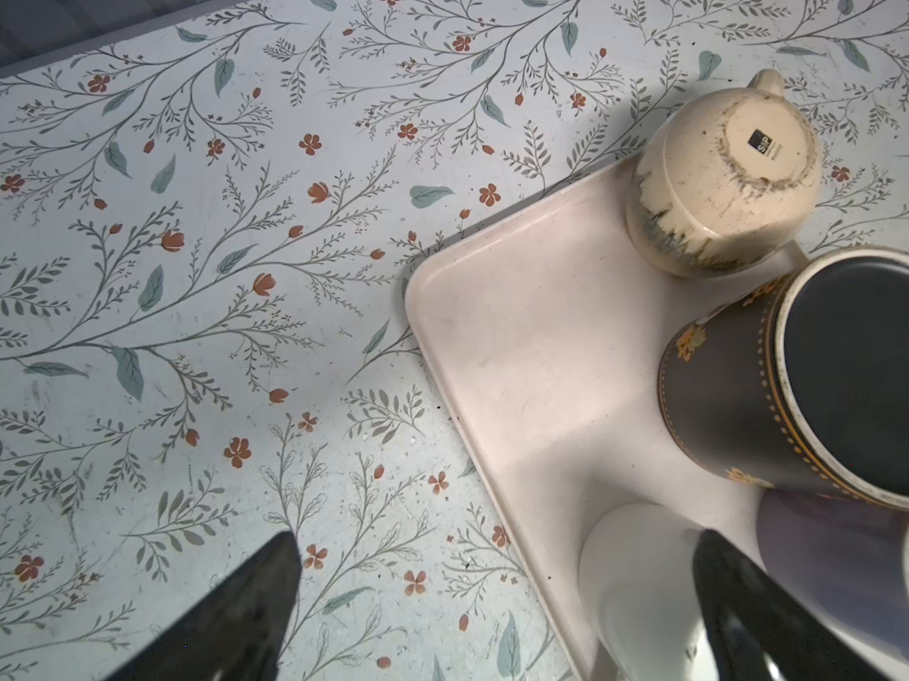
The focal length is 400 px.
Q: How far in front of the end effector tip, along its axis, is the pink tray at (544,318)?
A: ~188 millimetres
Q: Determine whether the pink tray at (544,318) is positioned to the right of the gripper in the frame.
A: Yes
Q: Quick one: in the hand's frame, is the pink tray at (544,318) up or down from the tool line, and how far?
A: Down 33 millimetres
